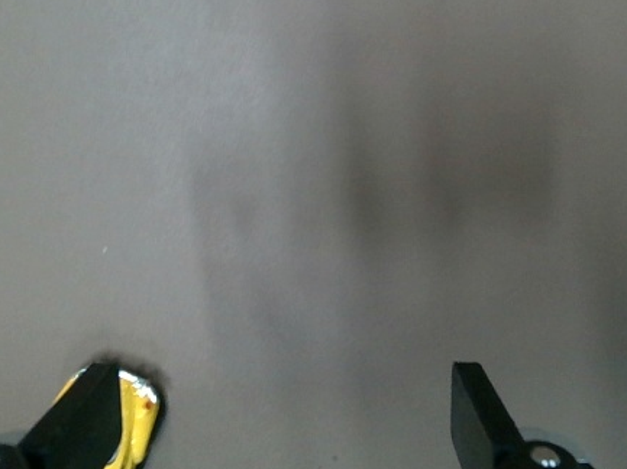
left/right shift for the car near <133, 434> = 3.0 in left
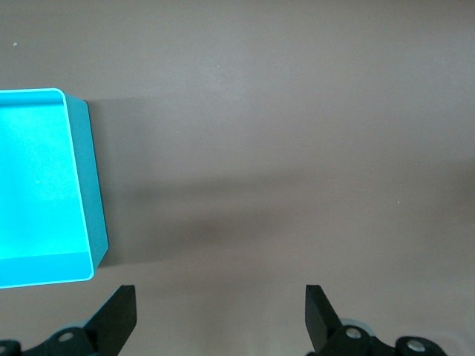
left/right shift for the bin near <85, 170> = 10.3 in left
